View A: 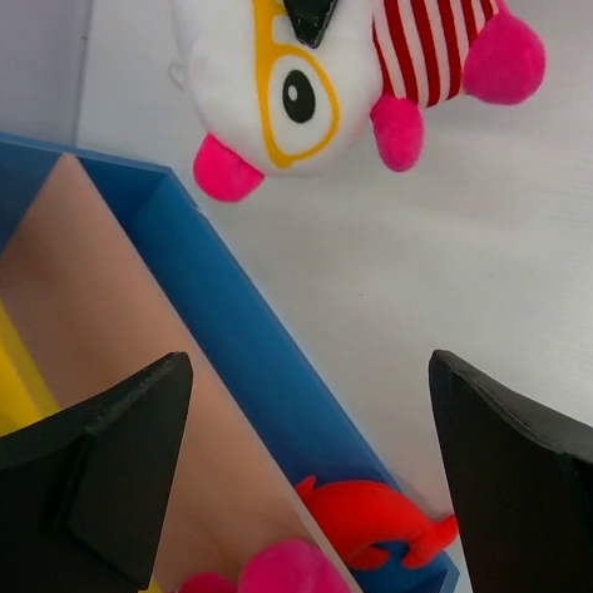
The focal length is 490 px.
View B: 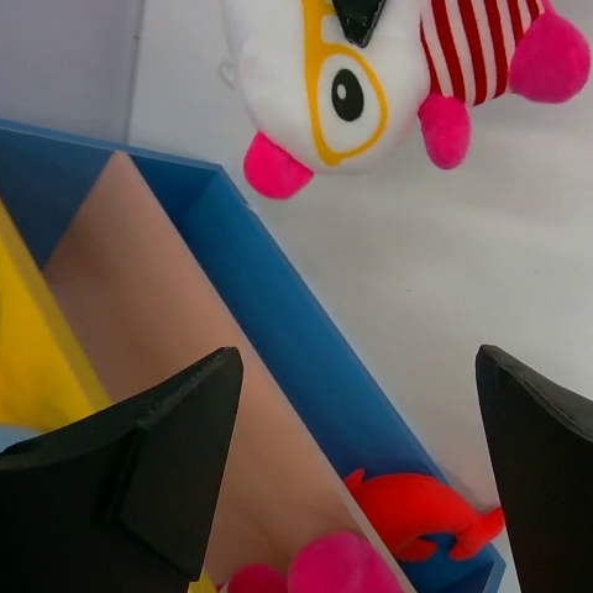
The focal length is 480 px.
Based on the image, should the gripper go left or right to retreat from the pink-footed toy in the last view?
left
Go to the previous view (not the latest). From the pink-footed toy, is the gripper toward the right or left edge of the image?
left
